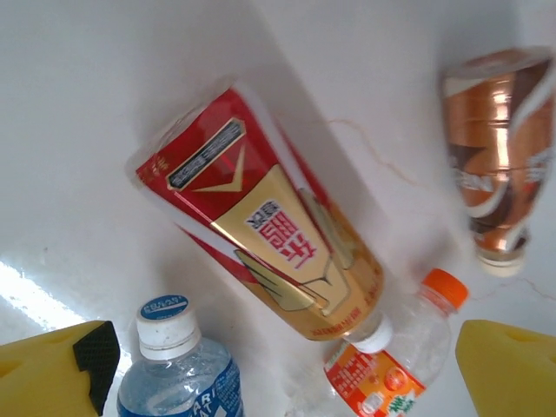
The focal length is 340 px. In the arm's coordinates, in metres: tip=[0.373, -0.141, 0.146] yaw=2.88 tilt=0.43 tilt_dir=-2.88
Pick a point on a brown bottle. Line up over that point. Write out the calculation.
Brown bottle: pixel (499, 95)
Where the gripper would land: (230, 256)
Error right in the image: about 0.156 m
Error up in the image: about 0.070 m
Image right, in the arm's axes = (cos(yaw), sin(yaw)) = (cos(2.88), sin(2.88)) = (-0.966, 0.259)
Image up, in the arm's axes = (-sin(yaw), cos(yaw)) = (-0.259, -0.966)
Move = error right * image right + error up * image up = 0.156 * (-0.966, 0.259) + 0.070 * (-0.259, -0.966) = (-0.169, -0.027) m
Goal = tip + move = (0.373, -0.141) + (-0.169, -0.027) = (0.204, -0.168) m
Distance to move = sqrt((-0.169)^2 + (-0.027)^2) = 0.171 m
Lined up already (within 0.02 m)? 0.171 >= 0.02, so no
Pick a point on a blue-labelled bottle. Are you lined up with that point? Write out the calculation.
Blue-labelled bottle: pixel (186, 373)
Where the gripper would land: (230, 256)
Error right in the image: about -0.023 m
Error up in the image: about -0.066 m
Image right, in the arm's axes = (cos(yaw), sin(yaw)) = (cos(2.88), sin(2.88)) = (-0.966, 0.259)
Image up, in the arm's axes = (-sin(yaw), cos(yaw)) = (-0.259, -0.966)
Move = error right * image right + error up * image up = -0.023 * (-0.966, 0.259) + (-0.066) * (-0.259, -0.966) = (0.039, 0.058) m
Goal = tip + move = (0.373, -0.141) + (0.039, 0.058) = (0.412, -0.083) m
Distance to move = sqrt(0.039^2 + 0.058^2) = 0.070 m
Lined up (within 0.02 m)? 0.070 >= 0.02, so no
